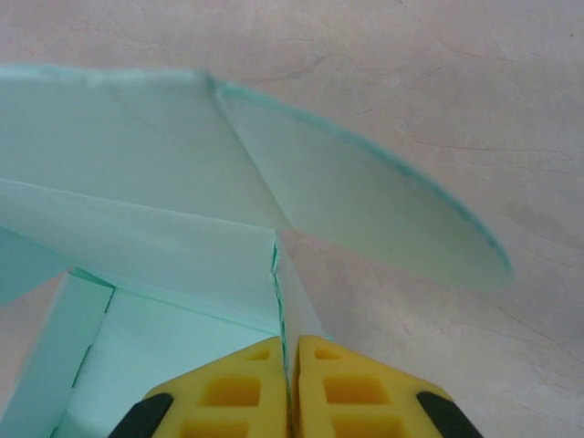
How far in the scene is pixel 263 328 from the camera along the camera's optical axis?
0.645ft

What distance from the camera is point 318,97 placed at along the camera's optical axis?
244 mm

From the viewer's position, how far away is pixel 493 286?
178mm

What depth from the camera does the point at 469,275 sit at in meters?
0.184

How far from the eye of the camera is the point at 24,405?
198 millimetres

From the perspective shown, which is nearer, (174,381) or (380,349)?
(174,381)

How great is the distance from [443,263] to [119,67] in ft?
0.989

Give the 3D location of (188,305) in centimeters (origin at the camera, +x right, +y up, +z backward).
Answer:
(-5.8, -4.9, -20.7)

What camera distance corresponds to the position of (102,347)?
0.707ft

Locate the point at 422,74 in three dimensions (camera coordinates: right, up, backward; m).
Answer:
(0.086, 0.093, -0.228)

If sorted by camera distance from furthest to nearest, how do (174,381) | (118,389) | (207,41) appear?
(207,41) → (118,389) → (174,381)

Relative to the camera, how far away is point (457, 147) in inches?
8.12

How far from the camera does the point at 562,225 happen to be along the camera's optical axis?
178 mm

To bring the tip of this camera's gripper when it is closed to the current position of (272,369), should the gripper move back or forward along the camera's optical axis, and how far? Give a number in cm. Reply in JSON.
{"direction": "back", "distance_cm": 2.0}

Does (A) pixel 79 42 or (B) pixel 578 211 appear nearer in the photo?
(B) pixel 578 211

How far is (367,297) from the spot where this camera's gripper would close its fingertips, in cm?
10.8

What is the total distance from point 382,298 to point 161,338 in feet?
0.423

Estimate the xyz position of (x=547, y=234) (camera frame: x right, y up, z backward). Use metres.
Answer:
(0.131, -0.007, -0.179)

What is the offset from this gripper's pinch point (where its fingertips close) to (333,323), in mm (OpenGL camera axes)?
(23, -21, -101)

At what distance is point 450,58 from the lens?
0.226 m

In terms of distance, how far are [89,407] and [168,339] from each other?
0.190 feet

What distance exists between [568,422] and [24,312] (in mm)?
324

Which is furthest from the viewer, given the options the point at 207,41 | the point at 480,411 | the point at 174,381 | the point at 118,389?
the point at 207,41

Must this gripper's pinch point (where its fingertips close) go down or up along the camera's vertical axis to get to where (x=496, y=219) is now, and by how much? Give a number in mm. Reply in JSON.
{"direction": "up", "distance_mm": 35}

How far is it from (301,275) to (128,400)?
0.120 metres

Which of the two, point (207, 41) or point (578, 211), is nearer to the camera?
point (578, 211)

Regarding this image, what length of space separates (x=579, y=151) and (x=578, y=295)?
0.250 feet
